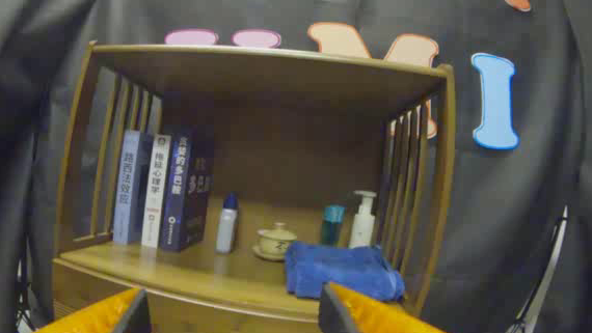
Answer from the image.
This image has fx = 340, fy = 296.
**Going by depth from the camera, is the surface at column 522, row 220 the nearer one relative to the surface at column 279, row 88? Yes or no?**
no

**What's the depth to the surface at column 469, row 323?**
77.8 centimeters

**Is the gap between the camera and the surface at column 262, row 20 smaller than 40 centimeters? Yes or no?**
no

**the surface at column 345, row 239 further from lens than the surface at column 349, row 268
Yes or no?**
yes

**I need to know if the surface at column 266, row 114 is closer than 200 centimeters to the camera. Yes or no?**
yes

